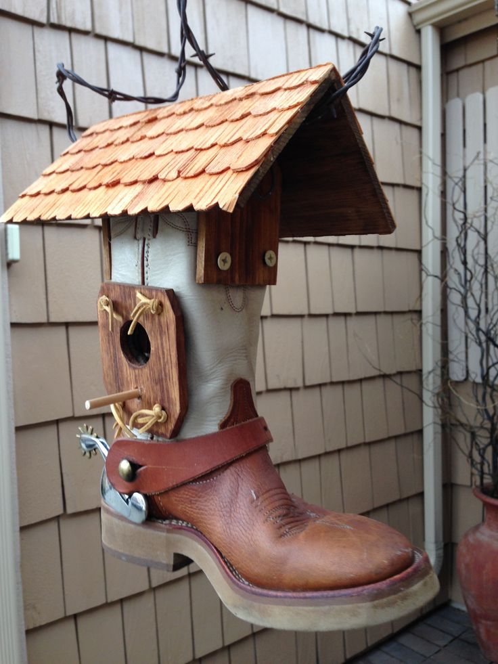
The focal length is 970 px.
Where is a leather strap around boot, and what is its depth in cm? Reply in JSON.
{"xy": [181, 457], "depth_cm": 83.6}
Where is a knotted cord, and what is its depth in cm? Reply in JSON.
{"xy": [137, 419], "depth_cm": 85.8}
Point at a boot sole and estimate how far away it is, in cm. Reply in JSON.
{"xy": [266, 602], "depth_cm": 76.5}
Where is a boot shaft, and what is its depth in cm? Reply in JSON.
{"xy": [199, 308], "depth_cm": 83.8}
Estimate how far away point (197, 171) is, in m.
0.793
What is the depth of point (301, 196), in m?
0.958
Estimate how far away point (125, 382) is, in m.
0.880
